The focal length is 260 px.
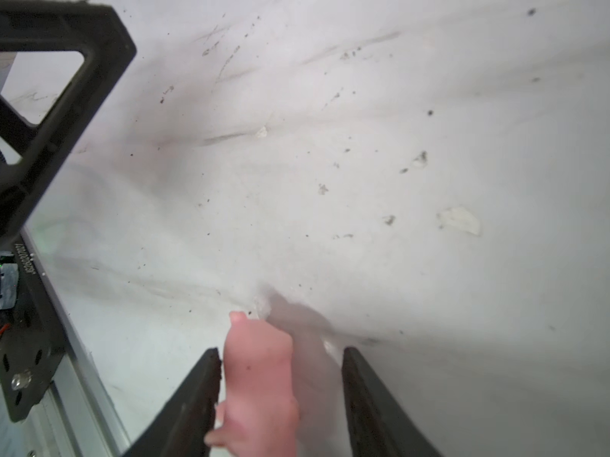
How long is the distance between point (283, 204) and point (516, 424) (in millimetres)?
102

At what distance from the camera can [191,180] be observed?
5.58 inches

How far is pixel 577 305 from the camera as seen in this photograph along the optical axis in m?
0.082

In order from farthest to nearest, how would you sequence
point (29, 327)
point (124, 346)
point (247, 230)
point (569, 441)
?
point (29, 327)
point (124, 346)
point (247, 230)
point (569, 441)

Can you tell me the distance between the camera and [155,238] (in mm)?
147

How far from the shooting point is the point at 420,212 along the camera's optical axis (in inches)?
3.88

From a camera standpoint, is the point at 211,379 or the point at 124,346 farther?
the point at 124,346

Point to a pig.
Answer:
[259, 380]

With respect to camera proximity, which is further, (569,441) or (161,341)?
(161,341)

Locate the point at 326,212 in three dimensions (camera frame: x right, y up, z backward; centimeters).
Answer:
(0.9, 0.7, -11.1)

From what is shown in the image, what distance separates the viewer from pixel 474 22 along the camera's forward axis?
0.100m

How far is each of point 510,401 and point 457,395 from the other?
0.013m

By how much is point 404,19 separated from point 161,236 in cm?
15.8

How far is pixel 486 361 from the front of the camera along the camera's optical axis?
0.088 m

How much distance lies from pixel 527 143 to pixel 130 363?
208 millimetres

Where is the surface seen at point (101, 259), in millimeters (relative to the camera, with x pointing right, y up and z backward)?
(-142, -20, -166)

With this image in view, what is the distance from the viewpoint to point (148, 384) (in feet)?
0.451

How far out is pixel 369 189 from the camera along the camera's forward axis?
0.106 meters
